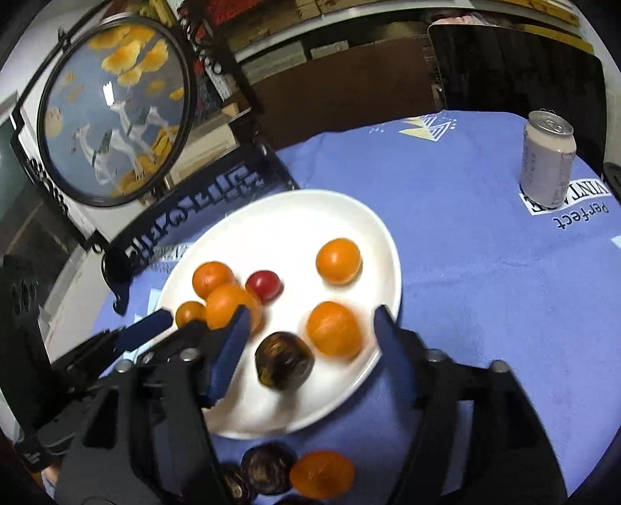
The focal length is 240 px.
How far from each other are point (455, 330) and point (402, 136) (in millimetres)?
309

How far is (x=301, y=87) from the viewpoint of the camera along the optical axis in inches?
32.08

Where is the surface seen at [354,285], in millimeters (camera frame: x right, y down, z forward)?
(35, 32, 191)

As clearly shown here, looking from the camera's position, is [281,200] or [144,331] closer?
[144,331]

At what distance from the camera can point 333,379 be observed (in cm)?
13.8

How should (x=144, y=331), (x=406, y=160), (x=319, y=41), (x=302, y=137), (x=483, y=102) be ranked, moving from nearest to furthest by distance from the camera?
(x=144, y=331)
(x=406, y=160)
(x=483, y=102)
(x=319, y=41)
(x=302, y=137)

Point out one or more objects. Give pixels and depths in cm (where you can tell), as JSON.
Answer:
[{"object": "dark chestnut-like fruit", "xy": [283, 361], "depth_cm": 14.4}, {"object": "drink can", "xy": [547, 163]}, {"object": "red cherry tomato", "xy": [265, 285], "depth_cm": 20.3}, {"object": "white plate", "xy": [291, 221], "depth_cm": 26.7}]

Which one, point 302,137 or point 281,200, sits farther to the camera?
point 302,137

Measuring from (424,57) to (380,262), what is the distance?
90.4 centimetres

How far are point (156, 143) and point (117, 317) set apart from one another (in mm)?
315

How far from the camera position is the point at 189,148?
1057 mm

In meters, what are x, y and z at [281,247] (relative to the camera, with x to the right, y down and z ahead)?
(-0.032, 0.001, 0.259)

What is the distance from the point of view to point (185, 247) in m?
0.361

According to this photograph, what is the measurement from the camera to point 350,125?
89.0 centimetres

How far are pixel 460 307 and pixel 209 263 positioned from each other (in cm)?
23.0

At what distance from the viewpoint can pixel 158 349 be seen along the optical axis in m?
0.103

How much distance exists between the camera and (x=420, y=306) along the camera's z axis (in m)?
0.164

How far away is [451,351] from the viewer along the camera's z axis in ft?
0.432
